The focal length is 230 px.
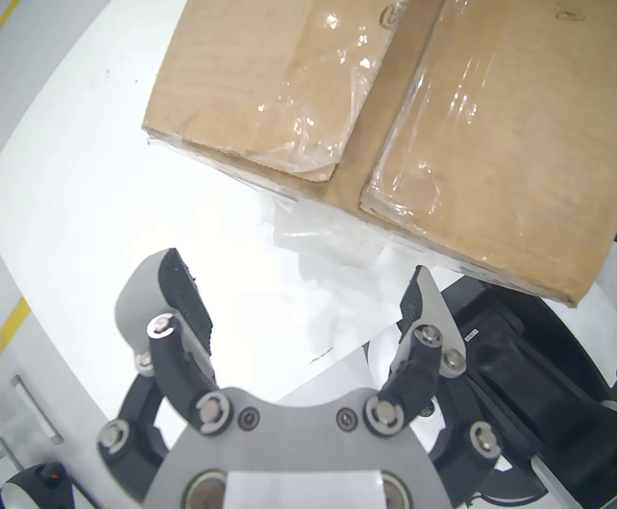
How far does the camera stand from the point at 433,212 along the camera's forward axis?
10.3 centimetres

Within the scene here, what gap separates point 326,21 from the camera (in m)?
0.090

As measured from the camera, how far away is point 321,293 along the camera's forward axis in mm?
282

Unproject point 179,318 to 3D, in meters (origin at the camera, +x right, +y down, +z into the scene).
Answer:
(-0.044, 0.023, 0.083)

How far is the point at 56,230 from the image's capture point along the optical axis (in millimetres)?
329

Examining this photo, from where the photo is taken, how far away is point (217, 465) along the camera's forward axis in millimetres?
50

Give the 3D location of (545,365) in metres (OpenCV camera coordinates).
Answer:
(0.588, 0.259, 0.498)

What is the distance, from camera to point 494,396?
1.758 ft

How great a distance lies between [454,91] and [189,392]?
0.152 m

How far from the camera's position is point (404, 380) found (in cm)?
6.9

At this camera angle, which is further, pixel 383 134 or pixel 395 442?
pixel 383 134

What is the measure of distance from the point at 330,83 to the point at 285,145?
3.0cm

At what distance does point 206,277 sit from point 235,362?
4.74 inches

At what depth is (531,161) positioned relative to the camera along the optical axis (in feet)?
0.310

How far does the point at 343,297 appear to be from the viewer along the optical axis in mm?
278

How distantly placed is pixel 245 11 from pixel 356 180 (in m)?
0.097

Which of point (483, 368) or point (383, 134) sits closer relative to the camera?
point (383, 134)

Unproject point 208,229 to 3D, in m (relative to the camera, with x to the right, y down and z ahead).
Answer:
(-0.117, -0.035, 0.294)

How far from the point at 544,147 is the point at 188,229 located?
32.8 cm

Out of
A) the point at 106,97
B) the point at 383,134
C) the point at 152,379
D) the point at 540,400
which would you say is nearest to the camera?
the point at 152,379

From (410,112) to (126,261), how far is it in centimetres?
37.2

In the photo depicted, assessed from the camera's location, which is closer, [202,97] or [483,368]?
[202,97]

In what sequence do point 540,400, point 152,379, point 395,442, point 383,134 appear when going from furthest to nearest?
point 540,400 > point 383,134 > point 152,379 > point 395,442
